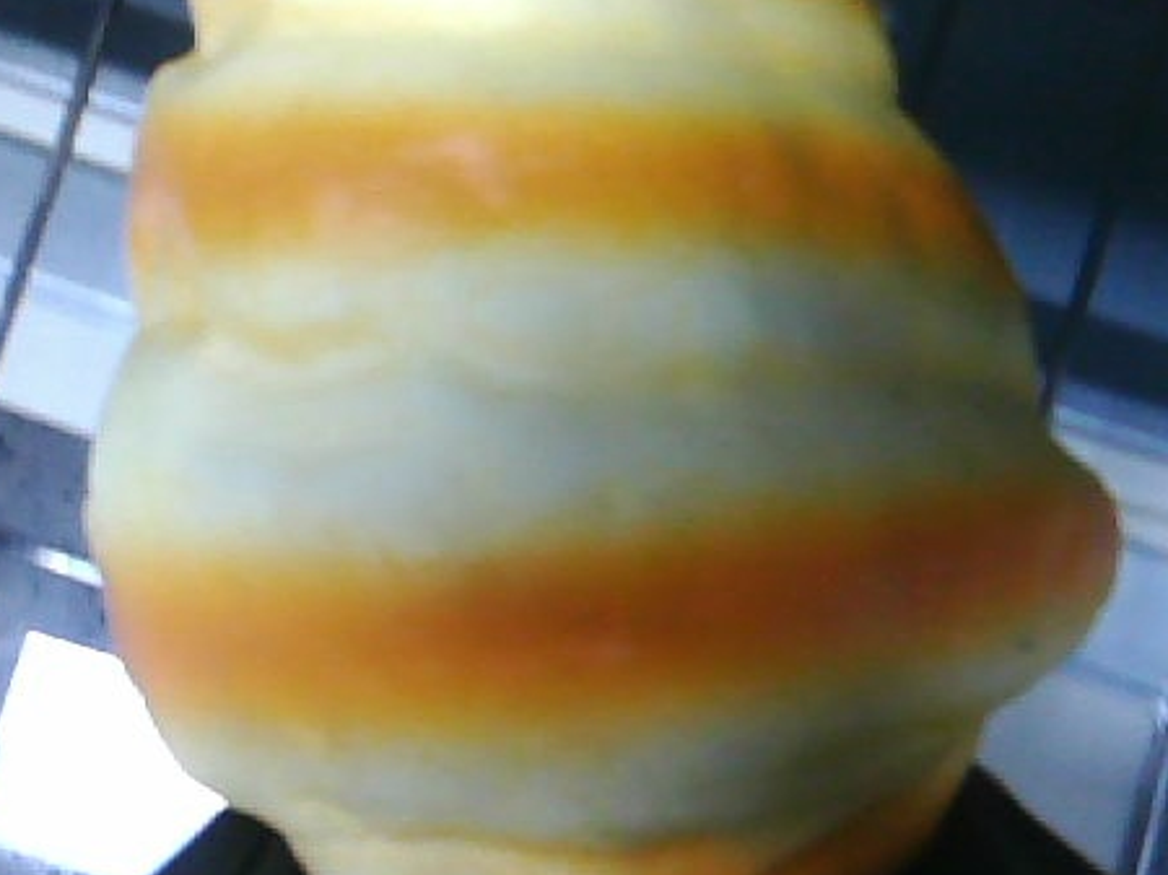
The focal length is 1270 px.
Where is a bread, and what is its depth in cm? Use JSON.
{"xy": [593, 520], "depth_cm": 7.1}
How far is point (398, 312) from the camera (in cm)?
7.4
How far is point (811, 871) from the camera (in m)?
0.082
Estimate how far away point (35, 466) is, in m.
0.221
